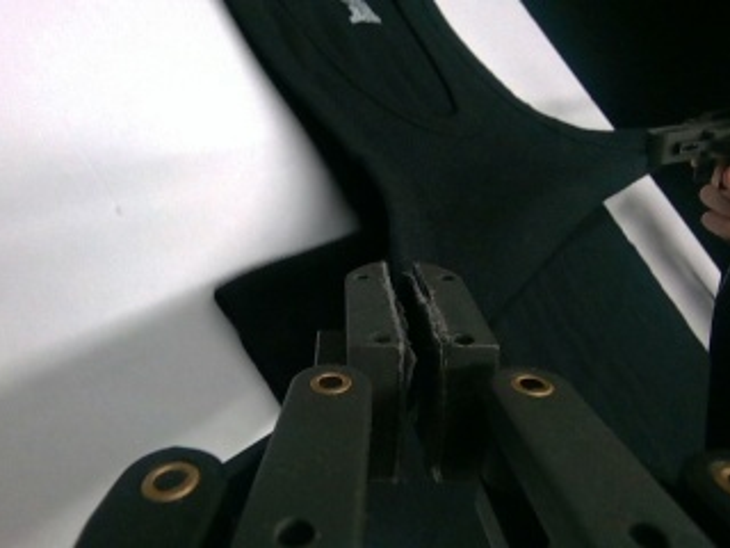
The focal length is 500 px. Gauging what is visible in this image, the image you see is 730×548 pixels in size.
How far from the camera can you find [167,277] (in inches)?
5.45

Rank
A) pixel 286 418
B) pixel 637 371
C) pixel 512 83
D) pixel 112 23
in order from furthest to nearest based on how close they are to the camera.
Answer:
pixel 512 83 > pixel 637 371 > pixel 112 23 > pixel 286 418

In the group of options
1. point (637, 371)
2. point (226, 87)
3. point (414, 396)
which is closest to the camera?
point (414, 396)

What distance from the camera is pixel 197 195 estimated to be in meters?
0.158

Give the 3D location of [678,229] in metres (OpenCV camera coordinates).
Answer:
(0.348, -0.049, 0.553)

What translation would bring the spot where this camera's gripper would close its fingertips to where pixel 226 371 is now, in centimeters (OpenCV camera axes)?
(-4.6, 1.9, 2.3)

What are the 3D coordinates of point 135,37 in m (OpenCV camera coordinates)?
(-0.081, -0.084, 0.173)

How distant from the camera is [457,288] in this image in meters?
0.095

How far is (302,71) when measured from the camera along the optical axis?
0.224 meters

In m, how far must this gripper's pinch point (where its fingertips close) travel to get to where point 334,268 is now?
0.069

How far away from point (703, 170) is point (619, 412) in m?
0.276

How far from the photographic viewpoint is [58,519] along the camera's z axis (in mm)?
98

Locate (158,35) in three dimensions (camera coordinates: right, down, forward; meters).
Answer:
(-0.076, -0.088, 0.180)

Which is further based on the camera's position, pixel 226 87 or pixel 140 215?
pixel 226 87

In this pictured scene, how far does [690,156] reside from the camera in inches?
15.33

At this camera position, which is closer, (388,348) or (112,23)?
(388,348)

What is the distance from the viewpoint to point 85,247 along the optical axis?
0.127 m

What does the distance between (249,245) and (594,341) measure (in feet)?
0.712

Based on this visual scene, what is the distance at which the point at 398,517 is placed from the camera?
0.465ft

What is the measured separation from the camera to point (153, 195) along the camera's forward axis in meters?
0.148

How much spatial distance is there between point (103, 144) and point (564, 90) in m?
0.498

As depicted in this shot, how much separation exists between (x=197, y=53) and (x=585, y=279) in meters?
0.260

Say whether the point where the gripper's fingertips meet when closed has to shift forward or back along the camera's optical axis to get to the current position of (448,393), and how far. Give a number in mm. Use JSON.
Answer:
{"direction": "back", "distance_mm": 37}

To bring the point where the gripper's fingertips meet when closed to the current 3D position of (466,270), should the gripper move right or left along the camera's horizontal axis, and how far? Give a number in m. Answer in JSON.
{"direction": "right", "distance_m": 0.040}

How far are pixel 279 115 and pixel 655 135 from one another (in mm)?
318

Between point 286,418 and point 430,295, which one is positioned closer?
point 286,418

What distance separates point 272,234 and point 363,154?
0.069 meters
